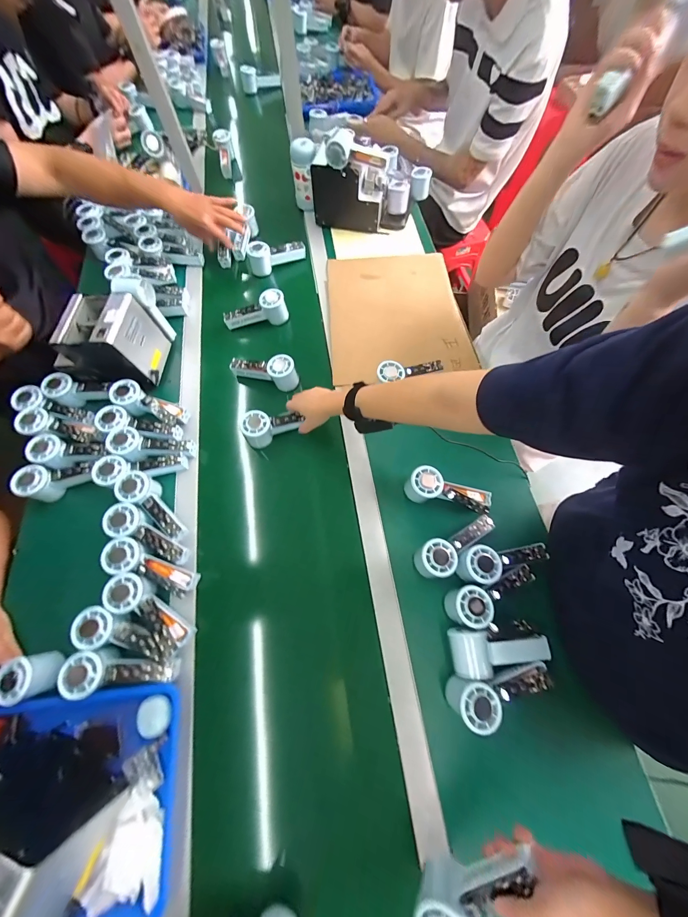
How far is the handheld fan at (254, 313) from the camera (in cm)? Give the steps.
Endpoints: (223, 315), (287, 309)
Real size ≈ 15.6 cm
Size in the image = √((287 - 223)² + (315 - 309)²) = 64 px
Focal length ≈ 300 px
Distance from the camera = focal length · real size / size in the image = 300 · 15.6 / 64 = 73.1 cm
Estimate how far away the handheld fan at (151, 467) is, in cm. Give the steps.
Endpoints: (91, 471), (186, 469)
Real size ≈ 18.1 cm
Size in the image = √((186 - 91)² + (471 - 469)²) = 95 px
Distance from the camera = focal length · real size / size in the image = 300 · 18.1 / 95 = 57.2 cm
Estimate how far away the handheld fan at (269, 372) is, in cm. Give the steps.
Endpoints: (232, 359), (299, 381)
Real size ≈ 15.6 cm
Size in the image = √((299 - 232)² + (381 - 359)²) = 71 px
Distance from the camera = focal length · real size / size in the image = 300 · 15.6 / 71 = 65.9 cm
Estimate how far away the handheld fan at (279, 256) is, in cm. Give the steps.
Endpoints: (246, 257), (305, 257)
Real size ≈ 15.5 cm
Size in the image = 305 - 246 = 59 px
Distance from the camera = focal length · real size / size in the image = 300 · 15.5 / 59 = 78.8 cm
